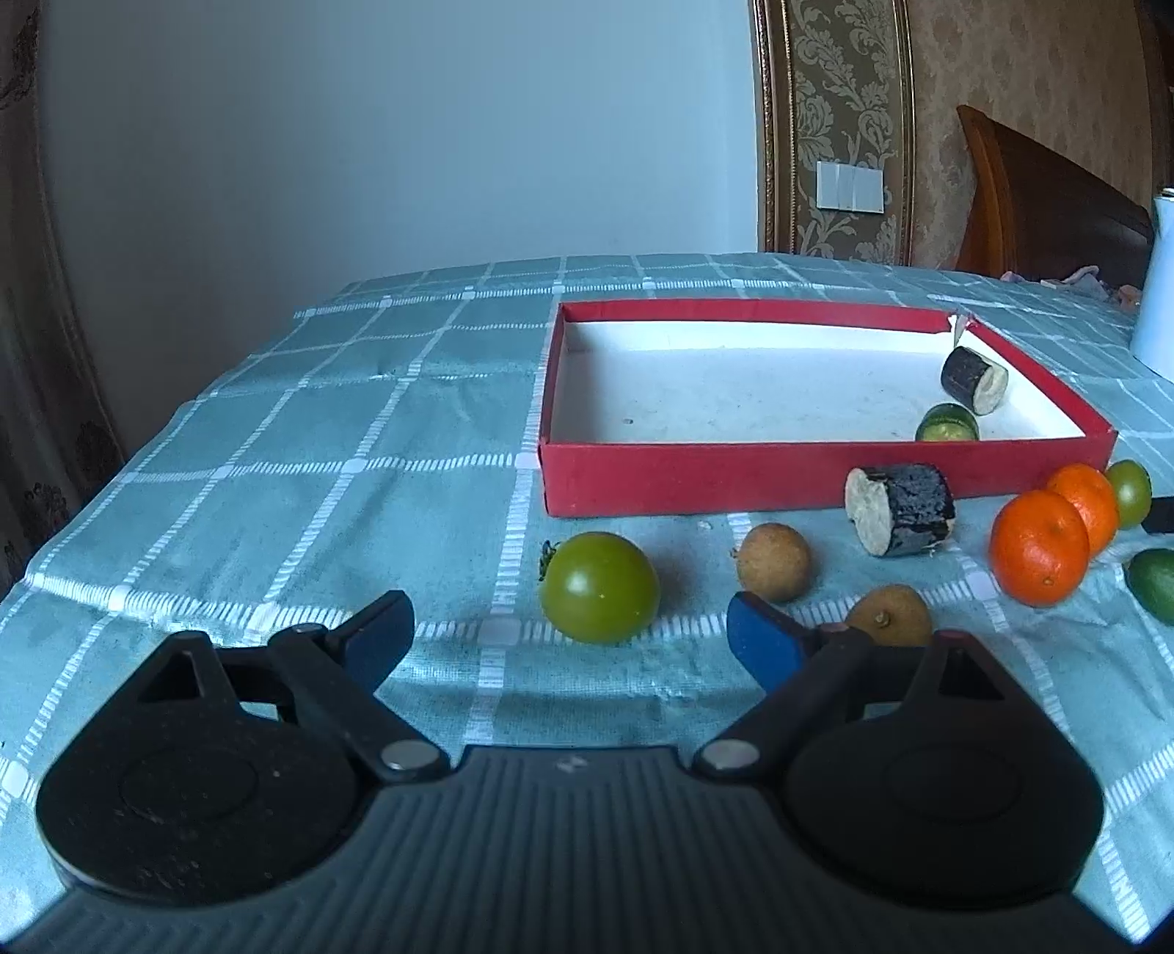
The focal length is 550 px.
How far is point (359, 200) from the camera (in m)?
0.741
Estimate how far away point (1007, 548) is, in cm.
14.9
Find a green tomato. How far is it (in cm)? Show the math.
Location: (601, 588)
Edge pixels: (539, 587), (659, 587)
Size in the image = 659 − 539 = 120 px
True size ≈ 3.5 cm
Depth = focal length × true size ÷ size in the image = 550 × 3.5 ÷ 120 = 16.0 cm
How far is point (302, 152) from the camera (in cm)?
67.7
